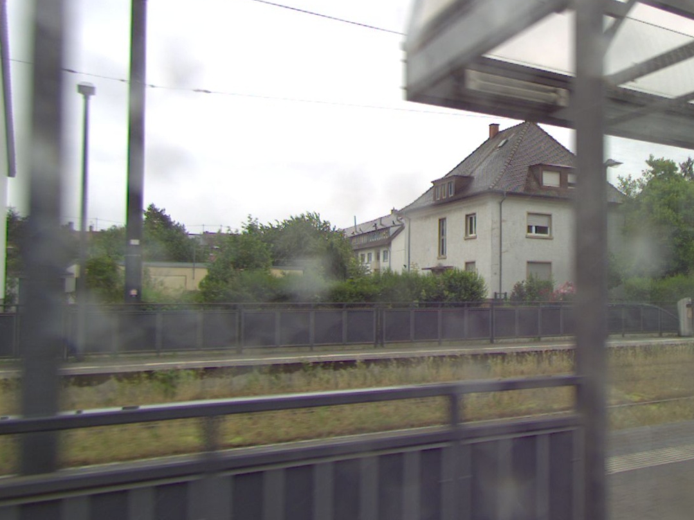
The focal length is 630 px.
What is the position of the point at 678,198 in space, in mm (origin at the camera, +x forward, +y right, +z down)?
(31283, 17541, -3192)

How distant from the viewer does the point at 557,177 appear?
38282 mm

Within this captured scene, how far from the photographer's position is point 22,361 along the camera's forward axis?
34.5 ft

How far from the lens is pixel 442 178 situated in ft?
137

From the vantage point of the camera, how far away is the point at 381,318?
13.8 m

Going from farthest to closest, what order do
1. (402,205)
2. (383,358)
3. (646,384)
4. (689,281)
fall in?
(402,205)
(689,281)
(383,358)
(646,384)

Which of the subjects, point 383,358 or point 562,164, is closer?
point 383,358

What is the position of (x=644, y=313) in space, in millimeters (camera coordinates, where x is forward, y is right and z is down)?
(16562, 8264, 1452)

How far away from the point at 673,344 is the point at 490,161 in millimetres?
27124

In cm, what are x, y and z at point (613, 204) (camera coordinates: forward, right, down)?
(3924, 1742, -350)

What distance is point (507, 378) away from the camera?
990cm

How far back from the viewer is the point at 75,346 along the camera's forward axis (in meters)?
11.6

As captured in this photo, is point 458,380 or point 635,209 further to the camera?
point 635,209

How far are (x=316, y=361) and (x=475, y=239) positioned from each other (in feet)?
92.1

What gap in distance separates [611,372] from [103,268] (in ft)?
51.6

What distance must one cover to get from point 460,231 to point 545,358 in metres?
27.4

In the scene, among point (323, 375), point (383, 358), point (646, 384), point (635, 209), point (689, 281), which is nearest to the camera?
point (646, 384)

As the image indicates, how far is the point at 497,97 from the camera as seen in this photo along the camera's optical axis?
12.4ft

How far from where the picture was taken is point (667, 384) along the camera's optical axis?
29.8 ft

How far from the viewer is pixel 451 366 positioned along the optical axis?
11.5 meters

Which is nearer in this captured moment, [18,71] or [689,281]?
[18,71]

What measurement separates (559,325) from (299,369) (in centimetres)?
789

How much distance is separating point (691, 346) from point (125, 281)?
563 inches
